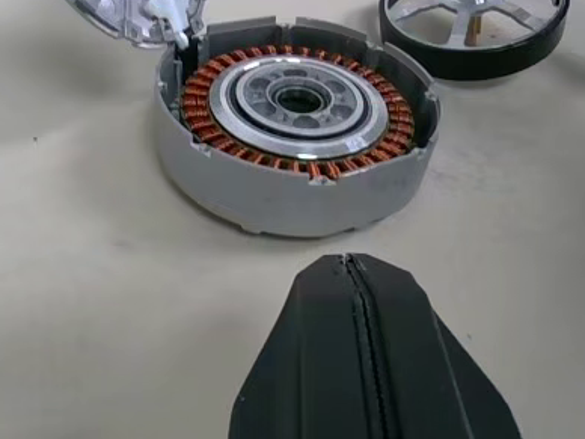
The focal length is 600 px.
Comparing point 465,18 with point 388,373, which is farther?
point 465,18

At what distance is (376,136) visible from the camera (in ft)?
0.62

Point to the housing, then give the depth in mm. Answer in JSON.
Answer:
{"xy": [294, 130], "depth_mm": 183}

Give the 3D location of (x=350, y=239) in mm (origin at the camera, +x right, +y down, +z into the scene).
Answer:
(18, 6, 185)

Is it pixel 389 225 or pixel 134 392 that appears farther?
pixel 389 225

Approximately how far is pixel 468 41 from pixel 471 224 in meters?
0.10

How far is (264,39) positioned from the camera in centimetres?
22.6

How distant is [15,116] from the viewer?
0.21m

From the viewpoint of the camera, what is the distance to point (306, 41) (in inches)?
9.05

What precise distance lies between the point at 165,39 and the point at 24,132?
0.06m

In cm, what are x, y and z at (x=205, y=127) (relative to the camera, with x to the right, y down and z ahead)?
(-2.7, -2.8, 18.4)

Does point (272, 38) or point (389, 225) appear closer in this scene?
point (389, 225)

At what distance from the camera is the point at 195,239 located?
17.8 cm

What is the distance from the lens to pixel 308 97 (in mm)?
202

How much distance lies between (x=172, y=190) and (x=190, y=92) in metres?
0.03

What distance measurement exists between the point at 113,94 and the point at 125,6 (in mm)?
47

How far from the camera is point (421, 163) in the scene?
181 mm

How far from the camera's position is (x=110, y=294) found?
158 mm
